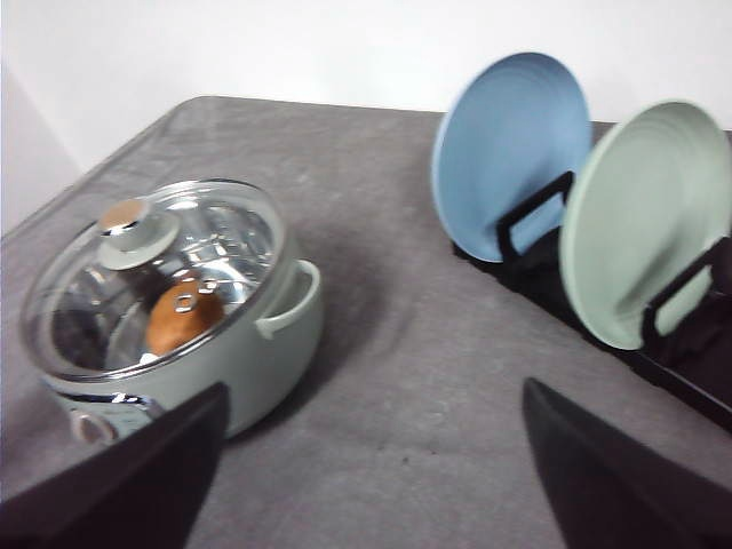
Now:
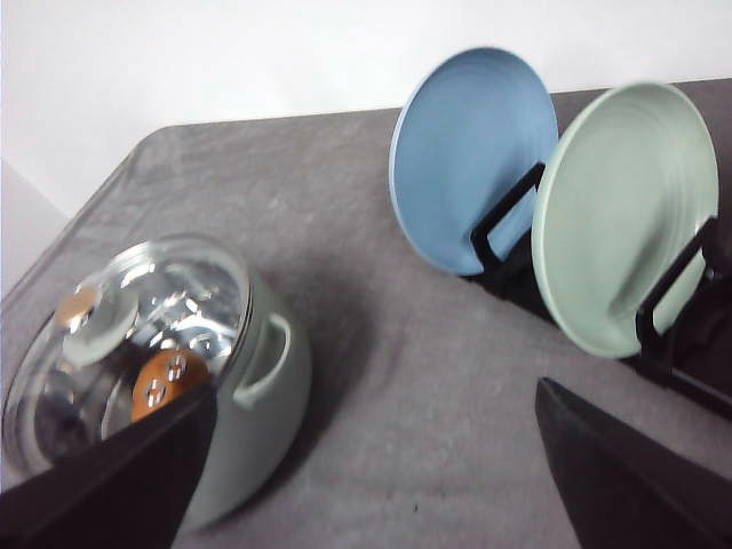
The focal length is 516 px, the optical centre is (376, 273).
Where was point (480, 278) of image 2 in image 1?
[496, 268]
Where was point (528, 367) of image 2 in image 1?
[530, 353]
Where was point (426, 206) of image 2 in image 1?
[459, 188]
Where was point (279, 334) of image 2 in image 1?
[304, 280]
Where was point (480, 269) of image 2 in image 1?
[499, 259]
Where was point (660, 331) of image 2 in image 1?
[661, 332]
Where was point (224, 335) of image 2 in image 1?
[243, 283]
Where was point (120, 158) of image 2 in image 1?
[151, 120]
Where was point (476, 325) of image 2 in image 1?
[484, 310]
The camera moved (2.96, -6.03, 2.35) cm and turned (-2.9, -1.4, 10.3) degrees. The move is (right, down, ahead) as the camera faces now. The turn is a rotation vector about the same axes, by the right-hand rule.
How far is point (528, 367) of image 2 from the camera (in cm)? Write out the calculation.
Same point in image 1: (530, 353)
Lens distortion: small
Corrected for the turn = (530, 353) rotated by (2.9, 1.4, -10.3) degrees = (552, 297)
Parallax in y = 297 - 367 = -70 px
Pixels from centre = 297 - 273 = 24 px
Depth = (focal length · move down - pixels from centre · move ahead) / parallax = (516 · (-6.03) - 24 · 2.35) / (-70) = (-3111.48 - 56.4) / (-70) = -3167.88 / (-70) = 45.3 cm
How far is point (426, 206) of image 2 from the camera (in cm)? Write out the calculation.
Same point in image 1: (459, 188)
Lens distortion: small
Corrected for the turn = (459, 188) rotated by (2.9, 1.4, -10.3) degrees = (454, 146)
Parallax in y = 146 - 206 = -60 px
Pixels from centre = 146 - 273 = -127 px
Depth = (focal length · move down - pixels from centre · move ahead) / parallax = (516 · (-6.03) - (-127) · 2.35) / (-60) = (-3111.48 - (-298.45)) / (-60) = -2813.03 / (-60) = 46.9 cm
